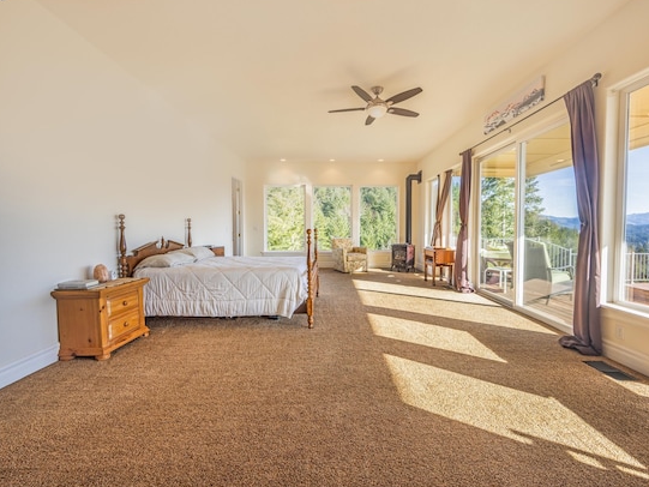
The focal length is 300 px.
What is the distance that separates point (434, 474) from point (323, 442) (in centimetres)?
56

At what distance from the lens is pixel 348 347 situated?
9.34 ft

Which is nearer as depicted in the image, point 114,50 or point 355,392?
point 355,392

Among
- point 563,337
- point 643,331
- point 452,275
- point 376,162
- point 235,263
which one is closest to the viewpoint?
point 643,331

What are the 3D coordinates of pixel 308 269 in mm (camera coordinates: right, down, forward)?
(-164, 294, 3440)

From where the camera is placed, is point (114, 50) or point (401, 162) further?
point (401, 162)

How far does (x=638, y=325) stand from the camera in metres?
2.25

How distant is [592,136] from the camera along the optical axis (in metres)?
2.58

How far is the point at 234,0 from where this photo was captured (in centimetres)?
238

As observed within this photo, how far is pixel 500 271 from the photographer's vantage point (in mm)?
4573

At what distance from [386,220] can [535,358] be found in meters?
6.00

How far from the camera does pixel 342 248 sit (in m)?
7.53

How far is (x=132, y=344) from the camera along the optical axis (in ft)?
9.89

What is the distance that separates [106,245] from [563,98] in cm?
500

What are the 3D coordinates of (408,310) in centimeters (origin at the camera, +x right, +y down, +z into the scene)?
(116, 91, 404)

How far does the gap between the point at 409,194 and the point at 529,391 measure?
258 inches

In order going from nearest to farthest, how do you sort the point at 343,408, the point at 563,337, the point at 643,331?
1. the point at 343,408
2. the point at 643,331
3. the point at 563,337

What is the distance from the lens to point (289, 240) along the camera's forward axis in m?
8.20

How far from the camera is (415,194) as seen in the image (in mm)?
8113

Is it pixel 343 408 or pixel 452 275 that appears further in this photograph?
pixel 452 275

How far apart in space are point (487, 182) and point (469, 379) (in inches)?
146

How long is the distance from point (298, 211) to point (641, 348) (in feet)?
22.7

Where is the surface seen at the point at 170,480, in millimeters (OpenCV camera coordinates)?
(-677, 1055, 1378)
